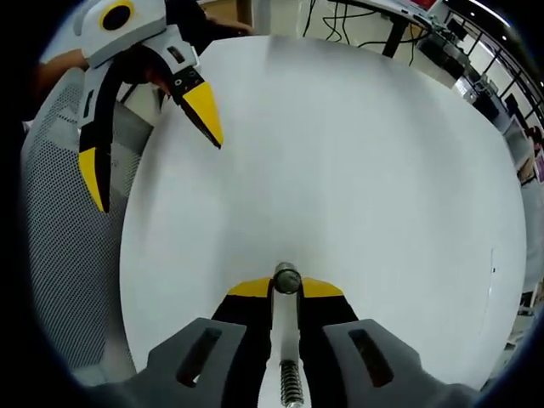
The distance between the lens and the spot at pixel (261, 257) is 0.14 metres.
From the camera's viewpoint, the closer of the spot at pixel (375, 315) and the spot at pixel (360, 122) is the spot at pixel (375, 315).
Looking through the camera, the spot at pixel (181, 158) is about 0.17 metres away.
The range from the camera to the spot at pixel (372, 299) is 0.13 metres.
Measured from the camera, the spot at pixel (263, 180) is 0.16 metres away.
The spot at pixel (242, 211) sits 0.15 metres from the camera.
